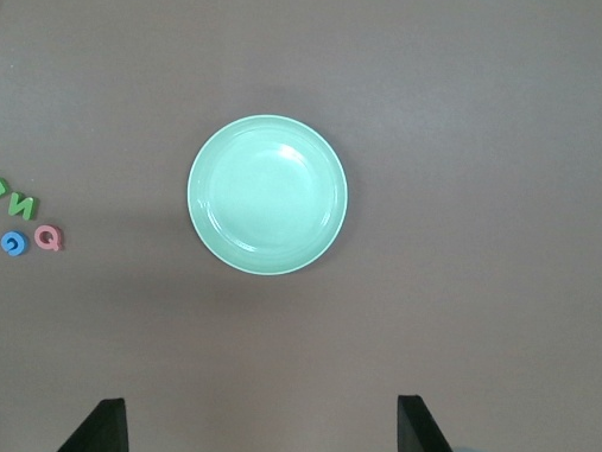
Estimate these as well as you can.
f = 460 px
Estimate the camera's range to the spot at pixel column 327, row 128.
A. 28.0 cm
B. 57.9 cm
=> B
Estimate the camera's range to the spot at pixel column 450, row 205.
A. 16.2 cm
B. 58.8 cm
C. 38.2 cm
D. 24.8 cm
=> B
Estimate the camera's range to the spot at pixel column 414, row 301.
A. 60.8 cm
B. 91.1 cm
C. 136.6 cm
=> A
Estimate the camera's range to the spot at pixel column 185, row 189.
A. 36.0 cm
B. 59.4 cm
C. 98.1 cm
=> B
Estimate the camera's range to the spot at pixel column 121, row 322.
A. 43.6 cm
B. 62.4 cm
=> B
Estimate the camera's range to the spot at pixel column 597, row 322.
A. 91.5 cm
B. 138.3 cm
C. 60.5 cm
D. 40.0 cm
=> C
